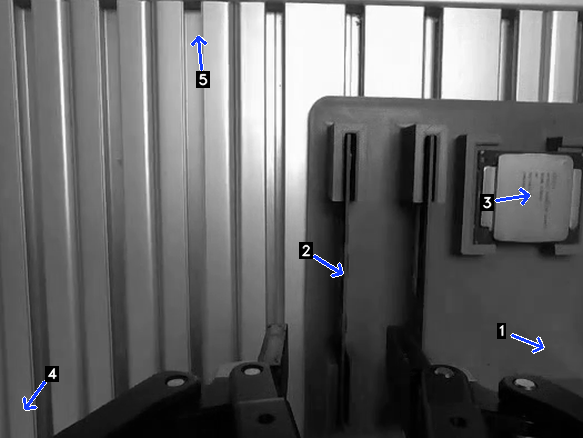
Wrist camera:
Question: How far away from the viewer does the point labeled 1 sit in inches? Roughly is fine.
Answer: Depth: 9 inches.

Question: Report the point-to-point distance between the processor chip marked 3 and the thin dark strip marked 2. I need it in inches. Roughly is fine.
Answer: Looks like 4 inches.

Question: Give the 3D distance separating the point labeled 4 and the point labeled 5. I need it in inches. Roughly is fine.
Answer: Close to 8 inches.

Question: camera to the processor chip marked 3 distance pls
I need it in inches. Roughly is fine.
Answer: The camera is 8 inches from the processor chip marked 3.

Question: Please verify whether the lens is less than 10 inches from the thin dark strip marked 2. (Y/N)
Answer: Y

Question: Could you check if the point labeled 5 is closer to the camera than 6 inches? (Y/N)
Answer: N

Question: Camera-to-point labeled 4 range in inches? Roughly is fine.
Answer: It's 9 inches away.

